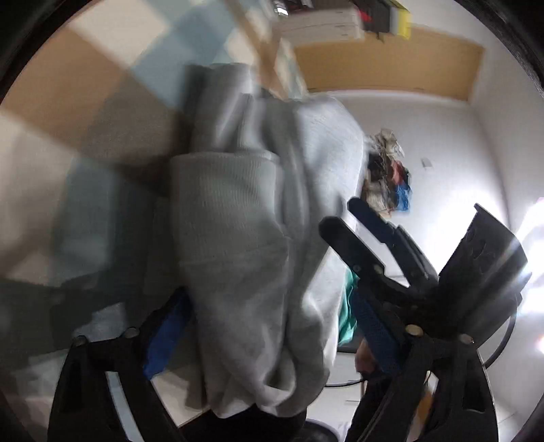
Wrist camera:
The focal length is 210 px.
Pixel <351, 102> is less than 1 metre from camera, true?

no

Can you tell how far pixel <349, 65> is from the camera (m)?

1.4 metres

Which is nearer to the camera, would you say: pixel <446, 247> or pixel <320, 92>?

pixel <446, 247>

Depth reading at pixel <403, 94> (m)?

1.6 metres

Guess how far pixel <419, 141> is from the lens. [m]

1.6 metres

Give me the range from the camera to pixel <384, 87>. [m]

1.6 metres

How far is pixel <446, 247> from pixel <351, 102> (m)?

1.8 metres

